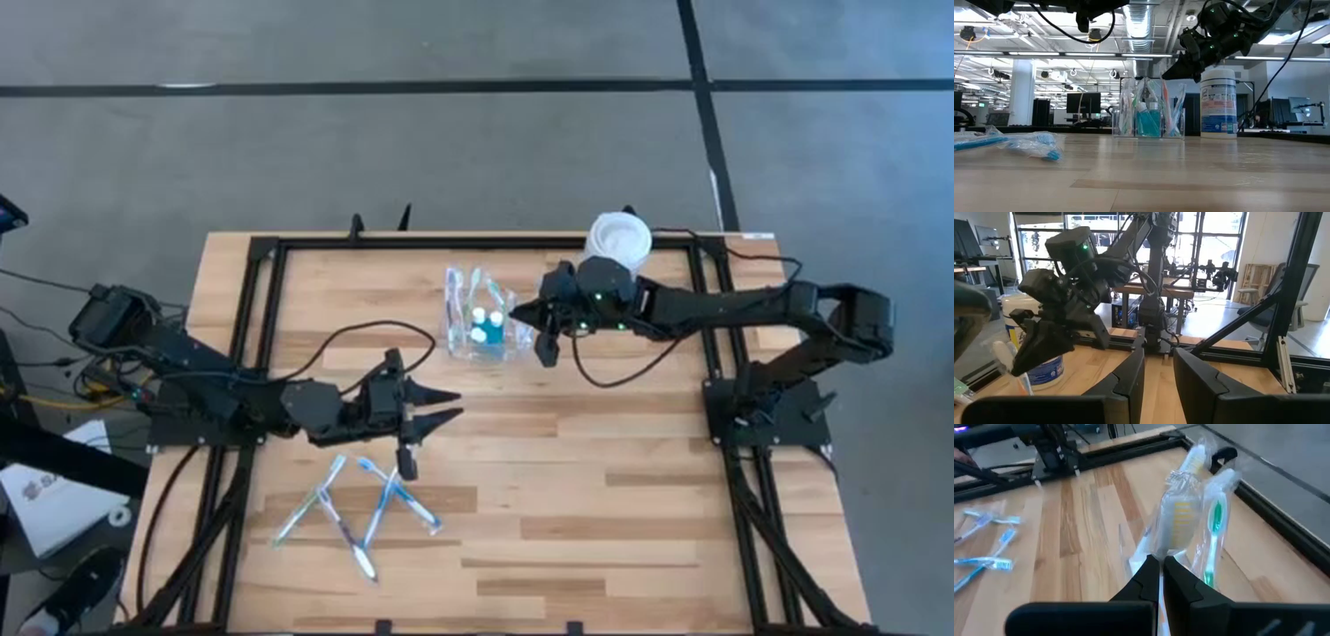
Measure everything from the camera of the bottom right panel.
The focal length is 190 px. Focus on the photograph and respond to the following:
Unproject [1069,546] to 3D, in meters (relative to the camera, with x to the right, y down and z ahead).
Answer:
(-0.132, 0.029, 0.345)

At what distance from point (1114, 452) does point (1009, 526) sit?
1.125ft

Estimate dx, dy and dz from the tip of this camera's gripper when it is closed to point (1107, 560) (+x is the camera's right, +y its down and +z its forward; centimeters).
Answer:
(-6.7, 3.1, 20.4)

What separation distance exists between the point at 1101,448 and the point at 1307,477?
6.996 ft

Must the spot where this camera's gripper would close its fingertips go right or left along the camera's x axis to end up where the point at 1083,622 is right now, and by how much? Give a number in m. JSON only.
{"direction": "left", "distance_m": 0.022}

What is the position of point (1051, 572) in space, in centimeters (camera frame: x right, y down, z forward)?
(-14.9, 6.9, 31.0)

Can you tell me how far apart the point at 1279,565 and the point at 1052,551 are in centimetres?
36.7

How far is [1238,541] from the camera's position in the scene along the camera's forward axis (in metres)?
0.31

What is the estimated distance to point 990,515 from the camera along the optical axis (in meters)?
0.43

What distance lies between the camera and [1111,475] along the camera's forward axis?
1.644ft

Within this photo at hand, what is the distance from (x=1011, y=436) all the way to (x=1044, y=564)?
2.377ft

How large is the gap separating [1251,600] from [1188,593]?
9.04 inches

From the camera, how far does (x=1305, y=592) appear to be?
9.54 inches

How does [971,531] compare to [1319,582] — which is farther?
[971,531]

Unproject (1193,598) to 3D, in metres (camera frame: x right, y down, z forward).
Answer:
(0.017, 0.022, 0.060)

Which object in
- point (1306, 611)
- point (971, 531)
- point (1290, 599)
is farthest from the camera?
point (971, 531)

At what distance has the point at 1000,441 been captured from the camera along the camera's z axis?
0.76 meters

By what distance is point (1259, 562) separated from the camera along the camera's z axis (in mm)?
278

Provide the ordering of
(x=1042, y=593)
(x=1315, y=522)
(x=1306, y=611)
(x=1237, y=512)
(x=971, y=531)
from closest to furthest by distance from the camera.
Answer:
1. (x=1306, y=611)
2. (x=1042, y=593)
3. (x=1237, y=512)
4. (x=971, y=531)
5. (x=1315, y=522)

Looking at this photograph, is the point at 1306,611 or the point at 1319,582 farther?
the point at 1319,582

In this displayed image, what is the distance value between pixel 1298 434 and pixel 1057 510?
3138mm

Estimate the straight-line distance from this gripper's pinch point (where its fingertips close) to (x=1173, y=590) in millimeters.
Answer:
34

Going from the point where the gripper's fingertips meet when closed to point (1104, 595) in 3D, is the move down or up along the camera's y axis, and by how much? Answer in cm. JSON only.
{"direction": "down", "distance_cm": 7.5}

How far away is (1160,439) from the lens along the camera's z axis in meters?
0.59

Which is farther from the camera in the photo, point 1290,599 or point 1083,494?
point 1083,494

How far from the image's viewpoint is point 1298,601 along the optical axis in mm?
236

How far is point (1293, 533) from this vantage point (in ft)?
0.94
